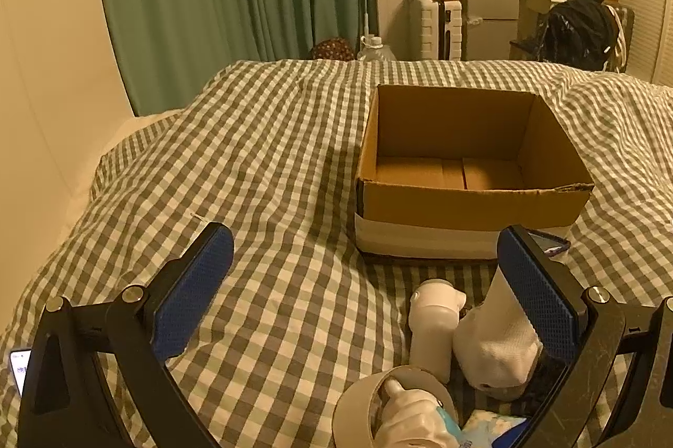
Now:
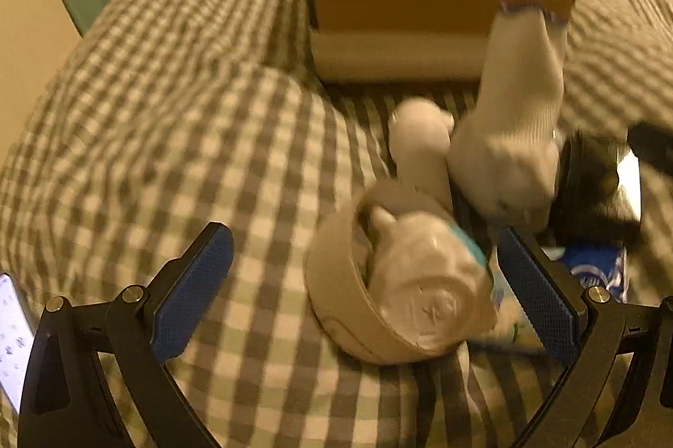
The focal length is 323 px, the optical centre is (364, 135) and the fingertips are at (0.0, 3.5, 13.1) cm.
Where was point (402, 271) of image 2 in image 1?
[399, 434]
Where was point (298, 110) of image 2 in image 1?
[338, 289]
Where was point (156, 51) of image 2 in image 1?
[215, 194]
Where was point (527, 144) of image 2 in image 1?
[509, 351]
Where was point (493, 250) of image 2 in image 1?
[474, 410]
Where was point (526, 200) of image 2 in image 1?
[504, 384]
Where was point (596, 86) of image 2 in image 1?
[597, 270]
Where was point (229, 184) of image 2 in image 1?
[282, 353]
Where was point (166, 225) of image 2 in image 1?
[232, 375]
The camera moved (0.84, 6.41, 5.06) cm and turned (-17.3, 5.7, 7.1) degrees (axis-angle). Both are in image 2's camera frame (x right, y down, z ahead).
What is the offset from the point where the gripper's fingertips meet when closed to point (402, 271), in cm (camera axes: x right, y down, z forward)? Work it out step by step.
Same point in image 1: (399, 434)
Lens distortion: too large to triangulate
Depth by eye ~ 9.9 cm
Right of the camera ~ 1.3 cm
Down from the camera ~ 4.5 cm
Offset = (right, down, depth) - fingertips = (1.3, 4.5, 9.9) - (0.0, 3.5, 13.1) = (1.3, 1.0, -3.2) cm
Is that point where the fingertips would close? maybe
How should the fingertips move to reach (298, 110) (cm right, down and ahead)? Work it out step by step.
Same point in image 1: (338, 289)
Lens distortion: too large to triangulate
Depth by eye ~ 19.8 cm
Right of the camera = (x - centre x) * depth / focal length = (298 - 364) * 19.8 / 323 = -4.0 cm
Down from the camera = (y - centre y) * depth / focal length = (110 - 135) * 19.8 / 323 = -1.5 cm
Offset = (right, down, depth) - fingertips = (-4.0, -1.5, 19.8) - (0.0, 3.5, 13.1) = (-4.0, -5.0, 6.7) cm
Is that point where the fingertips would close? no
